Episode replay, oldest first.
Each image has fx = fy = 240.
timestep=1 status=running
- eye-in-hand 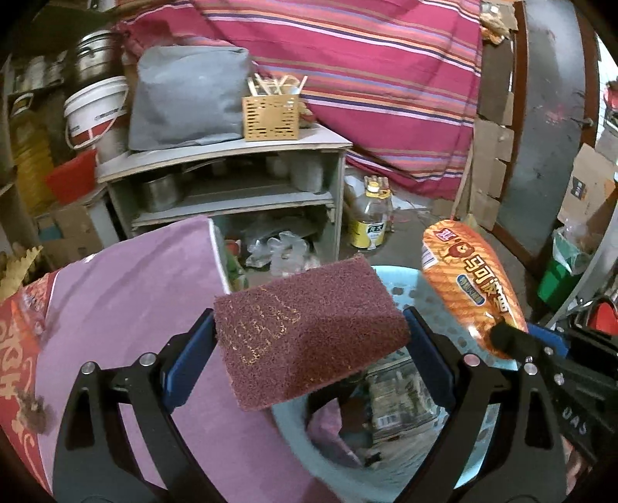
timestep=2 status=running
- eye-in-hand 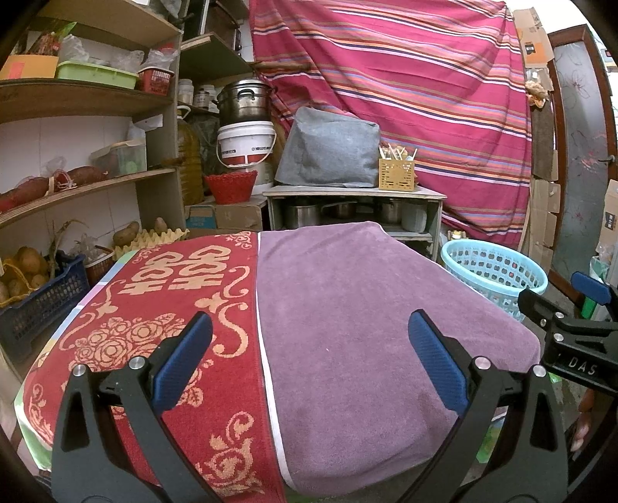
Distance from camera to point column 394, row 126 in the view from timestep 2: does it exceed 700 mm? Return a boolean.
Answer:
true
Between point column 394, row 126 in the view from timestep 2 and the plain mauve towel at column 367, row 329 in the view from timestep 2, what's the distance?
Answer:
~1185 mm
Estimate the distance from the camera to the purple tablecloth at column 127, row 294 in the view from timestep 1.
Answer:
The depth is 246 mm.
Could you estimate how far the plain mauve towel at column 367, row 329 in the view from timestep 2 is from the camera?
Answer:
Somewhere near 268 mm.
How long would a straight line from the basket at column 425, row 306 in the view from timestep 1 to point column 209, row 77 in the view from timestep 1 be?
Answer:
It comes to 738 mm.
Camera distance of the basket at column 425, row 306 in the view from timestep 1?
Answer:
That's 275 mm.
